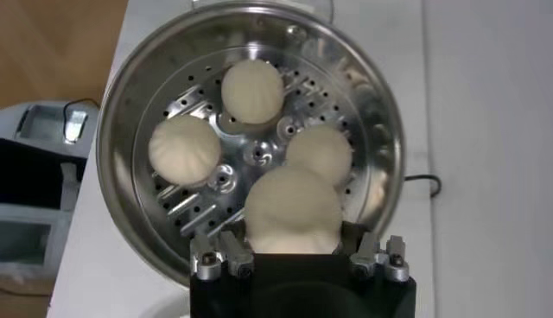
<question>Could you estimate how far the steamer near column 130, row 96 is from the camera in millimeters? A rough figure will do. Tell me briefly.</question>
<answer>The steamer near column 130, row 96 lies at roughly 289 millimeters from the camera.</answer>
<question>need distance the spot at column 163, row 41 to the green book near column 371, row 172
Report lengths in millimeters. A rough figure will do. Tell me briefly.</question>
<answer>This photo doesn't show any green book.</answer>
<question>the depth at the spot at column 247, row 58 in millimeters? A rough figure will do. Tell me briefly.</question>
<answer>The camera is separated from the spot at column 247, row 58 by 367 millimeters.</answer>
